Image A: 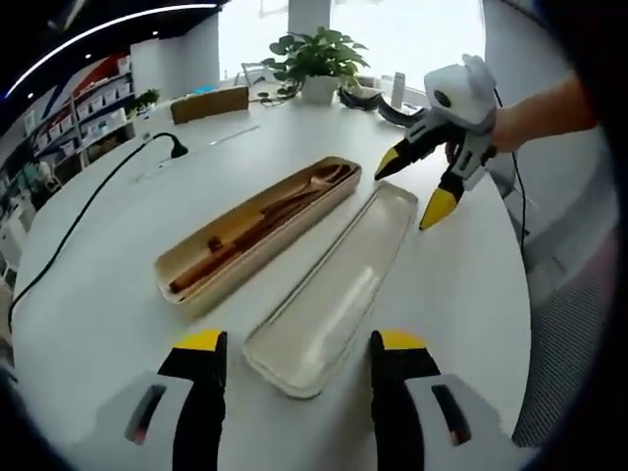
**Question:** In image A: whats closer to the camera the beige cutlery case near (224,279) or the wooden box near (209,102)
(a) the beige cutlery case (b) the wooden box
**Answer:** a

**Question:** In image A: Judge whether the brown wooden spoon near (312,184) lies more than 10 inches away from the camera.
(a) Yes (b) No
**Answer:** b

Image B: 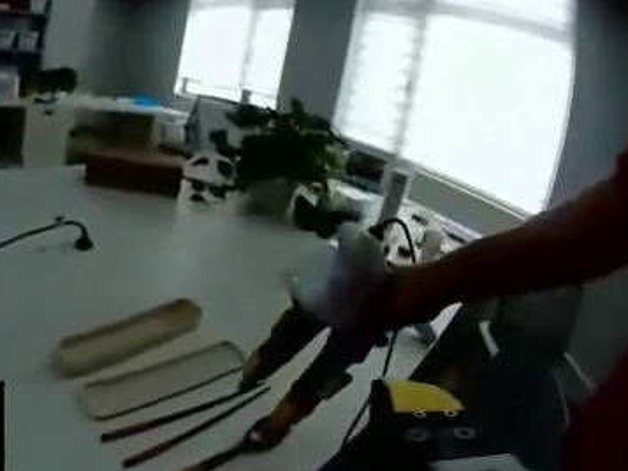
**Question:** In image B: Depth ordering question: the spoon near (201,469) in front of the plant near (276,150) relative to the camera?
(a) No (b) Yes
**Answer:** b

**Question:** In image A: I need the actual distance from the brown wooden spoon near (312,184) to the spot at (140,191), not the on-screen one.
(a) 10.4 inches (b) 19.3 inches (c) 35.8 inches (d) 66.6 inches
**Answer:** a

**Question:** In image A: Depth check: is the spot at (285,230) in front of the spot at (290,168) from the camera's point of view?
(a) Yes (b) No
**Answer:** a

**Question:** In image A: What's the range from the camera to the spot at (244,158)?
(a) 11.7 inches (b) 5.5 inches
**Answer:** a

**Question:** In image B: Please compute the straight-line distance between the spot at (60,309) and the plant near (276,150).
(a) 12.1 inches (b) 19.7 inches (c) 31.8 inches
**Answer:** c

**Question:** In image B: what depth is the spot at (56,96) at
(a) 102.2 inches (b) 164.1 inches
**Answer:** a

